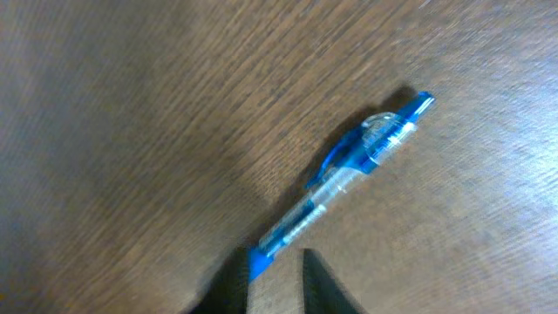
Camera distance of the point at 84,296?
About 7.1 inches

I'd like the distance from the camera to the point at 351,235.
About 4.8 inches

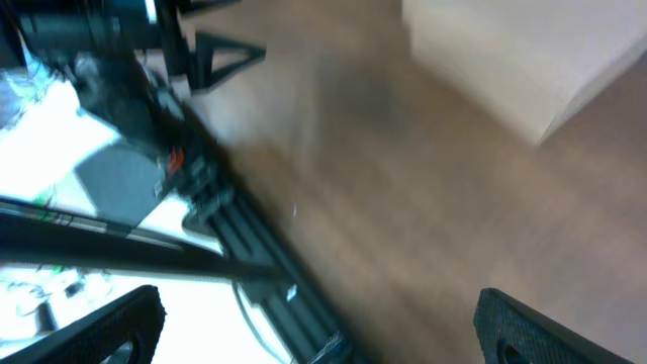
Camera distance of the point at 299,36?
About 19.8 inches

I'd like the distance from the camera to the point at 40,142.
About 14.3 inches

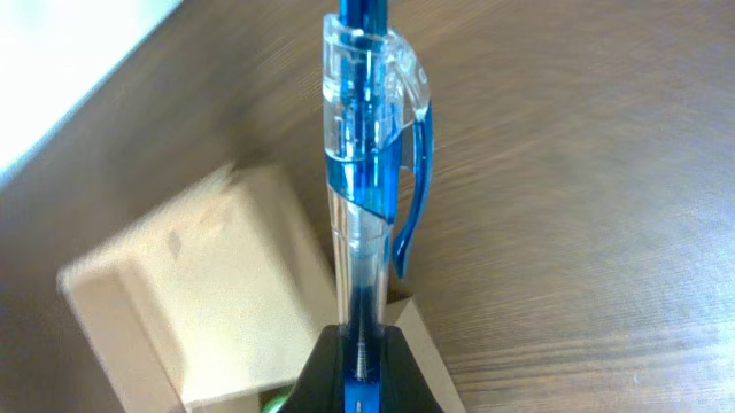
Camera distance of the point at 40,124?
About 17.4 inches

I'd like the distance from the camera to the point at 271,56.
About 12.3 inches

